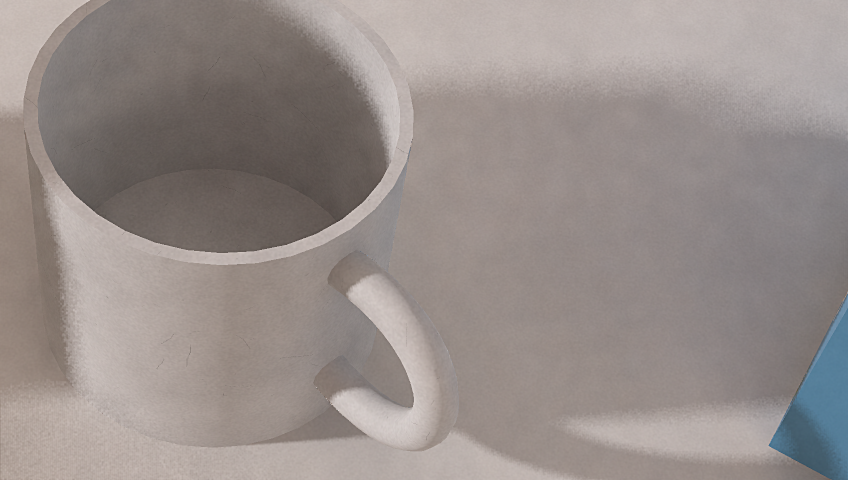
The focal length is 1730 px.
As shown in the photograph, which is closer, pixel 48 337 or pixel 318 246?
pixel 318 246

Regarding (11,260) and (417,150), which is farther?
(417,150)

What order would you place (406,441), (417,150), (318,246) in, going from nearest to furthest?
1. (318,246)
2. (406,441)
3. (417,150)

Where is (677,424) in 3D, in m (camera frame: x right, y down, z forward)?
(0.064, 0.046, 0.435)

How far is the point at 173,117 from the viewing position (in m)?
0.439

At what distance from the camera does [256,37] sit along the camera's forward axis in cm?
41.7

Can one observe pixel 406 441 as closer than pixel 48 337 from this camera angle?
Yes

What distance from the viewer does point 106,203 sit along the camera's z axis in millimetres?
449

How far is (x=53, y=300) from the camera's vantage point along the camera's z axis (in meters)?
0.400

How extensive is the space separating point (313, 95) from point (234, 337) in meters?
0.076

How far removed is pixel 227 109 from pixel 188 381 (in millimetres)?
81

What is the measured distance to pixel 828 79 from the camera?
51.2 centimetres

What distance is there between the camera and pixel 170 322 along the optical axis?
372 millimetres

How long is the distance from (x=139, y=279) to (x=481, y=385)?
107mm

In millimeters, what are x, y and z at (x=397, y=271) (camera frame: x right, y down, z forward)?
(-7, 8, 452)

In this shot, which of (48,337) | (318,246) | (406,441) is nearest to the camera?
(318,246)

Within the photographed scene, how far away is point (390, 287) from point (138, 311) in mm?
55

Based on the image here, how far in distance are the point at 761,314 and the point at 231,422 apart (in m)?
0.146

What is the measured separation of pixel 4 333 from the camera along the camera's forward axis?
1.401 ft

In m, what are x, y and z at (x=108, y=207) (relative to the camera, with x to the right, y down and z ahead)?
(-0.082, -0.008, 0.448)

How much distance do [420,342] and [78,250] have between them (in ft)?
0.247

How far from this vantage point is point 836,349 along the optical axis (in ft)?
1.297

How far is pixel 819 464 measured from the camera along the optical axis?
16.87 inches
